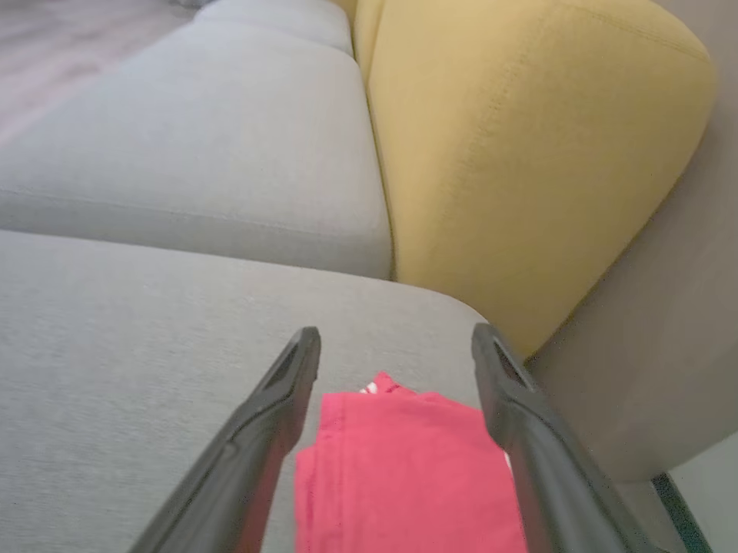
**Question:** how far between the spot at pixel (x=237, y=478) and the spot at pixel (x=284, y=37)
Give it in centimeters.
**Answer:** Around 139.4 centimeters, point to point.

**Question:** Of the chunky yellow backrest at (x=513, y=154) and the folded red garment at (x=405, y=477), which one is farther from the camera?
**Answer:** I think the chunky yellow backrest.

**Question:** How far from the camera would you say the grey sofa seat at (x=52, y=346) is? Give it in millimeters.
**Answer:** 271 millimeters, roughly.

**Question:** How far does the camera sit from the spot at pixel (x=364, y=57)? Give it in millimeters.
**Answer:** About 1440 millimeters.

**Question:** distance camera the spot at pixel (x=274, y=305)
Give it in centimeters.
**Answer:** Depth: 36.3 centimeters.

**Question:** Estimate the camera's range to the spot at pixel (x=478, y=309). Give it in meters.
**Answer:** About 0.578 meters.

